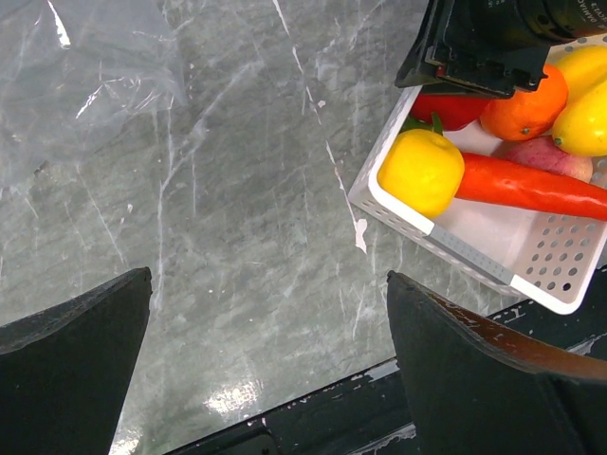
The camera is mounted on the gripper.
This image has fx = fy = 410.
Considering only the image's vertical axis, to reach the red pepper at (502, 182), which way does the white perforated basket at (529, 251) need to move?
Up
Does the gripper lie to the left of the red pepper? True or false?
True
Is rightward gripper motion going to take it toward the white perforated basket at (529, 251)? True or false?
True
